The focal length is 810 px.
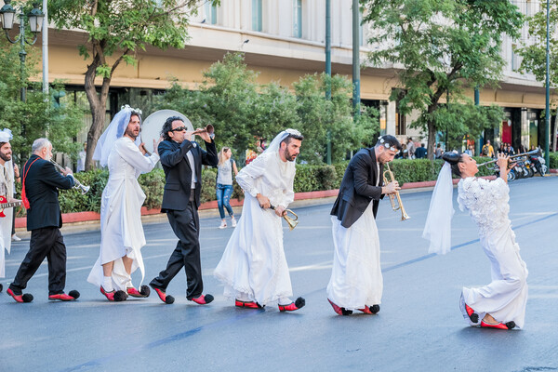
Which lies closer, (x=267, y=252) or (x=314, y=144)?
(x=267, y=252)

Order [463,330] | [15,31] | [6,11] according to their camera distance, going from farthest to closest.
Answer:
1. [15,31]
2. [6,11]
3. [463,330]

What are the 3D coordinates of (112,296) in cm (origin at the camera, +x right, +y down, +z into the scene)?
(-185, 123, 906)

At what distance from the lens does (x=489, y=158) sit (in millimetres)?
41875

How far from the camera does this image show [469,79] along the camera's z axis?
116ft

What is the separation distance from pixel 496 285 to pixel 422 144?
38582mm

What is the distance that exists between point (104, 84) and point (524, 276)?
17717 millimetres

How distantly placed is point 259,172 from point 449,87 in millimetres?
27666

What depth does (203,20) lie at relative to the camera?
30.1 m

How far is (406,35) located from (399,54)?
814mm

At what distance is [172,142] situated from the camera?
876cm

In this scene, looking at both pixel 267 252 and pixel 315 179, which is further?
pixel 315 179

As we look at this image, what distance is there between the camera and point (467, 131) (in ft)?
118

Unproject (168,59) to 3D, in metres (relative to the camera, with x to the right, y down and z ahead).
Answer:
(-4.21, -4.85, 31.06)

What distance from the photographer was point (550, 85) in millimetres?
50906

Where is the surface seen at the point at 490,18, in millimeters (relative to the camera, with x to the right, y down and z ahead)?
(9886, -7843, 37969)

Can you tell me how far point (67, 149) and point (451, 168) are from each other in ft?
45.3

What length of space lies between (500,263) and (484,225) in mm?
387

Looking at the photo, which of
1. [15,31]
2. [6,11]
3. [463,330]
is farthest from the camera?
[15,31]

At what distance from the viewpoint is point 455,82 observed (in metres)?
35.1

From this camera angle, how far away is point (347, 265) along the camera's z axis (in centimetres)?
799

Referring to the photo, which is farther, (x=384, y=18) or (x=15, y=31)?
(x=384, y=18)

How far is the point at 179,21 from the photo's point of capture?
879 inches
